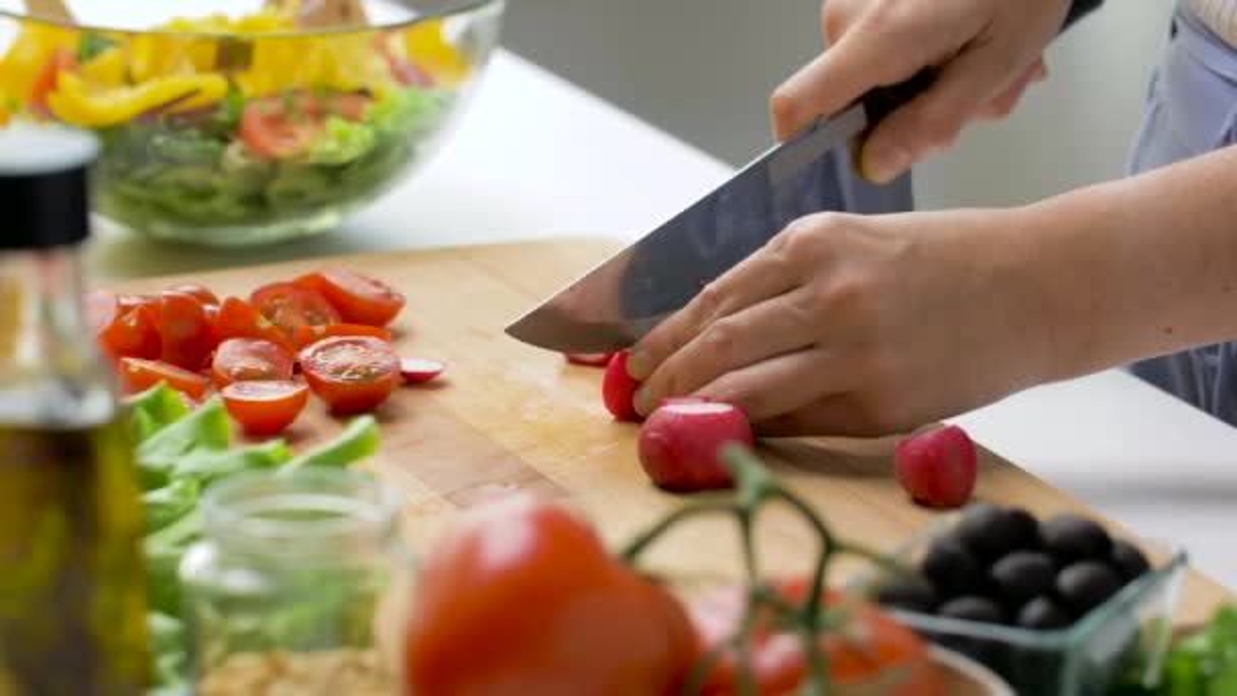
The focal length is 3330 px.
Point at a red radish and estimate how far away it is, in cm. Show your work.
Position in the image: (690, 444)
Endpoints: (641, 465), (745, 418)
Size in the image = √((745 − 641)² + (465 − 418)²) = 114 px
True size ≈ 3.9 cm
Depth = focal length × true size / size in the image = 3330 × 3.9 / 114 = 113.9 cm
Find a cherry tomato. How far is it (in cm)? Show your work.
Position in the image: (293, 121)
Endpoints: (241, 137), (369, 98)
Size in the image = √((369 − 241)² + (137 − 98)²) = 134 px
True size ≈ 5.3 cm
Depth = focal length × true size / size in the image = 3330 × 5.3 / 134 = 131.7 cm
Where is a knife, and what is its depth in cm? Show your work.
Position in the image: (719, 230)
Endpoints: (536, 344), (930, 80)
Size in the image = √((930 − 536)² + (344 − 80)²) = 474 px
True size ≈ 17.6 cm
Depth = focal length × true size / size in the image = 3330 × 17.6 / 474 = 123.6 cm
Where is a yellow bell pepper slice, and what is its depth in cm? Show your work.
Position in the image: (131, 98)
Endpoints: (49, 106), (226, 88)
Size in the image = √((226 − 49)² + (106 − 88)²) = 178 px
True size ≈ 6.9 cm
Depth = focal length × true size / size in the image = 3330 × 6.9 / 178 = 129.1 cm
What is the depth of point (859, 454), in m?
1.171
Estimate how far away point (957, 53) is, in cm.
131.5
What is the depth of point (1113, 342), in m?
1.164
